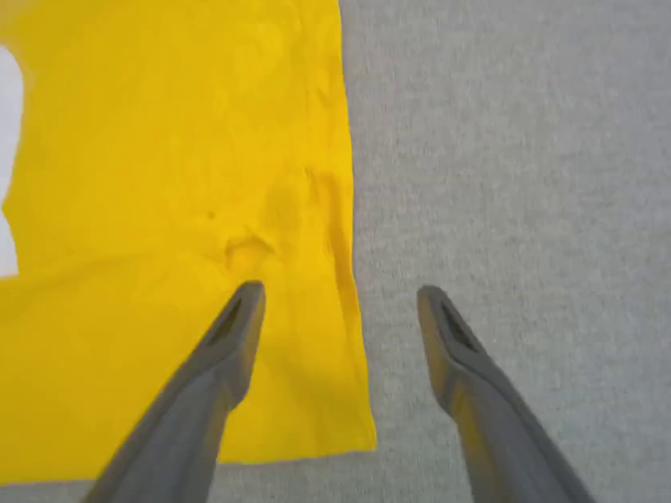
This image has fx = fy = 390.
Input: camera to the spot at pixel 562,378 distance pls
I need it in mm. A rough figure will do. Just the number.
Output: 140
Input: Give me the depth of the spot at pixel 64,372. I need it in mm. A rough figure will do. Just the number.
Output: 144
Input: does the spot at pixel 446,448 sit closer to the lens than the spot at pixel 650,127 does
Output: yes
